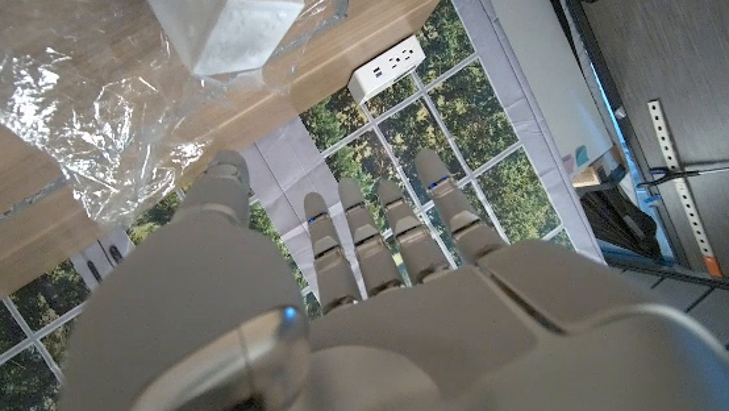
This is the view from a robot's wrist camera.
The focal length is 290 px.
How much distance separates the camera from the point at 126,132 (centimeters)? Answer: ~24.9 centimeters
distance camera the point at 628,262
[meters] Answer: ~1.838 meters
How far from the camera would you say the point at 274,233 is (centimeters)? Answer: ~56.9 centimeters
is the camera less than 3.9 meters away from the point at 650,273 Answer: Yes
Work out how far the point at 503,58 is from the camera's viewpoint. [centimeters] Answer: ~64.9 centimeters
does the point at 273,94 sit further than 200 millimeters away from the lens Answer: Yes
